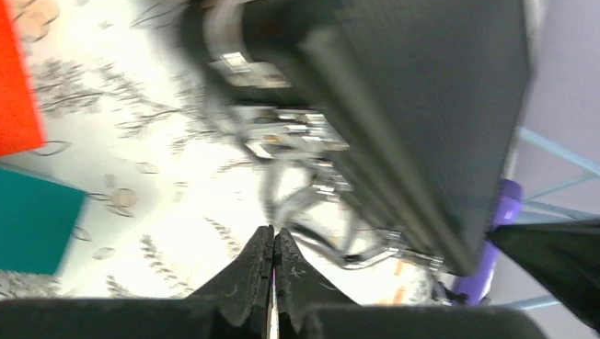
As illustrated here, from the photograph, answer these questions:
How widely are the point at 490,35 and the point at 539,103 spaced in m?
0.57

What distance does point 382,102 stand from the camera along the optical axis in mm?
148

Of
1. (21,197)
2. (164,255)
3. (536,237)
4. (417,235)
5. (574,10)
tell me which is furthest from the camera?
(574,10)

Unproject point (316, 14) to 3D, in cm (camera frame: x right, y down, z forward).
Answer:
(0.4, -4.4, 11.4)

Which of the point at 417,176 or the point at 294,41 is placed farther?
the point at 417,176

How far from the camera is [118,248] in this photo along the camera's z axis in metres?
0.14

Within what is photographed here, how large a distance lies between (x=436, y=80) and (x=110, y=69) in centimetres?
13.9

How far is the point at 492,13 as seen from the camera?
0.24 metres

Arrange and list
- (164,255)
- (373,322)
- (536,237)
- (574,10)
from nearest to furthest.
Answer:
(373,322), (164,255), (536,237), (574,10)

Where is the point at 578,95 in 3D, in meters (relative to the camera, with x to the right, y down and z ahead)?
(0.465, -0.124, 0.688)

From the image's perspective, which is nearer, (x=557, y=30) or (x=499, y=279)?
(x=557, y=30)

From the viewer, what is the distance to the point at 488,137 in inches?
11.02

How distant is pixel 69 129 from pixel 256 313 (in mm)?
95

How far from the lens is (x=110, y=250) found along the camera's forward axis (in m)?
0.14

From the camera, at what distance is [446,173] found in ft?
0.73

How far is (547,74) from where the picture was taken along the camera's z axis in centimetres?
71.1

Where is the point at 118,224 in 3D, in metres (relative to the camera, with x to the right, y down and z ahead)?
(-0.068, 0.021, 0.143)

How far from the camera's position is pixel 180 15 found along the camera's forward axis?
0.494 feet

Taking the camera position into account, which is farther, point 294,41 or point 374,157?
point 374,157

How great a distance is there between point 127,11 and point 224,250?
4.35 inches

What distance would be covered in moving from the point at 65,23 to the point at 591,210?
0.78 meters

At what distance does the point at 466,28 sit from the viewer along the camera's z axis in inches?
8.25

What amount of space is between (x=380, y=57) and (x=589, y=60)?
0.71 m
